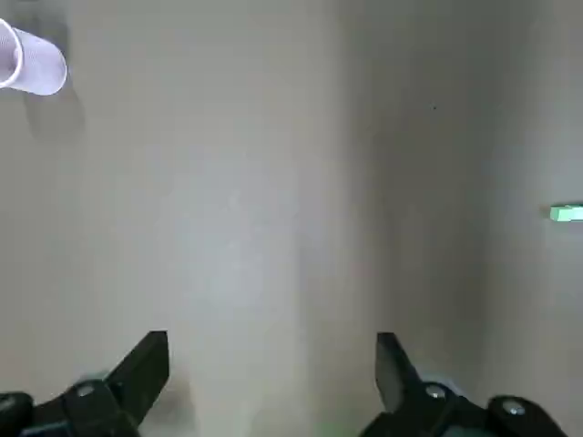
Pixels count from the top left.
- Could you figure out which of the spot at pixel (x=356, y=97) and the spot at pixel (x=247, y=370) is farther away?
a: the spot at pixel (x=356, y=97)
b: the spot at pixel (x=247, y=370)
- b
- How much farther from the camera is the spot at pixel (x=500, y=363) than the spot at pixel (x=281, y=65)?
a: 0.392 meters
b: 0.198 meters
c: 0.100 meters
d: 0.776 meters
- c
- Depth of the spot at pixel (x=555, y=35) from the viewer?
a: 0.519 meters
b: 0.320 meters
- a
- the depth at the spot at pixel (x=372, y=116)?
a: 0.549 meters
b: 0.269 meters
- a
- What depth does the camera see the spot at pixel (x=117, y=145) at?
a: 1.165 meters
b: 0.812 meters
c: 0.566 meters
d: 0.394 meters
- c
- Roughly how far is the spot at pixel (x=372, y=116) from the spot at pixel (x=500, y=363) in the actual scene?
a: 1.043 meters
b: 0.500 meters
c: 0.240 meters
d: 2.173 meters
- b
